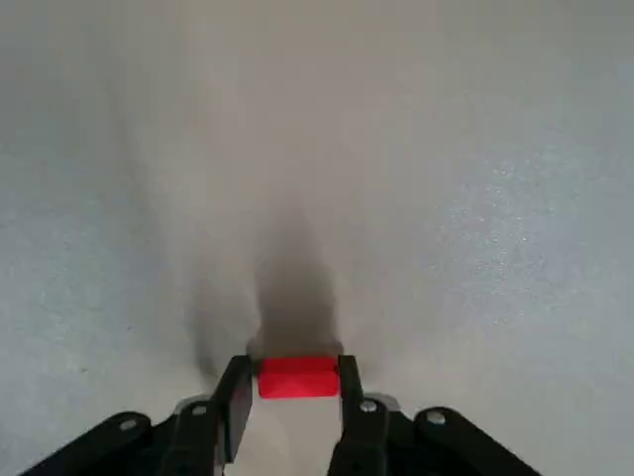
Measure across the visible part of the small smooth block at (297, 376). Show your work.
True span ≈ 1.6 cm
Edges: (297, 357), (298, 399)
Span in the image = √((298 - 297)² + (399 - 357)²) = 42 px
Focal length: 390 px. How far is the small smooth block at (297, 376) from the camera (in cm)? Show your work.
Distance from the camera = focal length × true span / span in the image = 390 × 1.6 / 42 = 14.9 cm
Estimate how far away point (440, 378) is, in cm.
16.4
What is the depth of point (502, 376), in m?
0.165
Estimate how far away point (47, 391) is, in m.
0.161
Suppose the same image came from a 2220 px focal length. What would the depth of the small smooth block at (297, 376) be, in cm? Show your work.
Distance from the camera = focal length × true span / span in the image = 2220 × 1.6 / 42 = 84.6 cm
